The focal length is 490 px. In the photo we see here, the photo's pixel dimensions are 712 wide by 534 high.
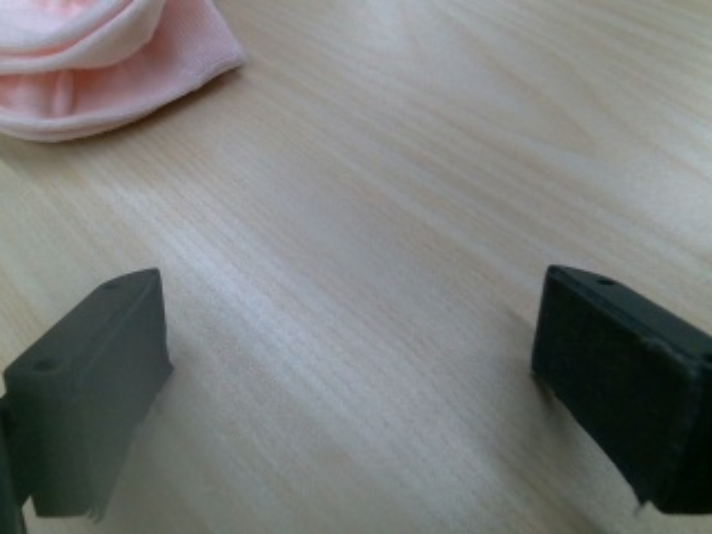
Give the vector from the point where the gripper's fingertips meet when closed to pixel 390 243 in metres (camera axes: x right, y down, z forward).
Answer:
(0.011, -0.012, 0.007)

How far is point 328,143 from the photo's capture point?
134 millimetres

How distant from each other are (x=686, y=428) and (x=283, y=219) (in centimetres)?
8.8

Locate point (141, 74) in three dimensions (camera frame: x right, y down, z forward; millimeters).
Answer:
(-60, -54, 130)

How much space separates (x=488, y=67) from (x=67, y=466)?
0.150m

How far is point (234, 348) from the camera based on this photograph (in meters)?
0.104

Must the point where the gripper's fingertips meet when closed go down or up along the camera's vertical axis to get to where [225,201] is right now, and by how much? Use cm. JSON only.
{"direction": "up", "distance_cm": 2.3}

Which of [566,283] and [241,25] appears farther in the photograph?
[241,25]

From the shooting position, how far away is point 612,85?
15.3cm

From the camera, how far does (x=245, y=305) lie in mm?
109

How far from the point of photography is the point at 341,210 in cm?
12.3

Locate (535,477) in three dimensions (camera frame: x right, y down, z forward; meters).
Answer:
(0.034, 0.041, 0.097)

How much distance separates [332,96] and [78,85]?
0.071 metres

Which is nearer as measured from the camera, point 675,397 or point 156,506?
point 675,397

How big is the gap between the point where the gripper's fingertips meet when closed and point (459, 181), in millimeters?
45

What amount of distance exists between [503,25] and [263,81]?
0.082 metres

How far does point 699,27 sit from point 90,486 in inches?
8.32

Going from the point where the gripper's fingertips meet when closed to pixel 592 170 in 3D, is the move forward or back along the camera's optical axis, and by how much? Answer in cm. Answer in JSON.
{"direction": "forward", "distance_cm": 2.4}

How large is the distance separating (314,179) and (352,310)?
0.038 m

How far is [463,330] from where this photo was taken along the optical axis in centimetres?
11.1

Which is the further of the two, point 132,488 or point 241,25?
point 241,25

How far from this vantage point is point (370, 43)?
0.510 feet

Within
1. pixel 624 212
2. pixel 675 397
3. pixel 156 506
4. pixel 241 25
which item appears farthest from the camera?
pixel 241 25

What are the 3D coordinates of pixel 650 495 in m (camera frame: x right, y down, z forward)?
(0.041, 0.032, 0.072)

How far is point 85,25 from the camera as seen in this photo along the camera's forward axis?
10.6 centimetres

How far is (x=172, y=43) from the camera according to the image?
0.131 metres

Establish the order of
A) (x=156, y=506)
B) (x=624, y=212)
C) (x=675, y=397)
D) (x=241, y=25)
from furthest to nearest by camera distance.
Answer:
(x=241, y=25)
(x=624, y=212)
(x=156, y=506)
(x=675, y=397)
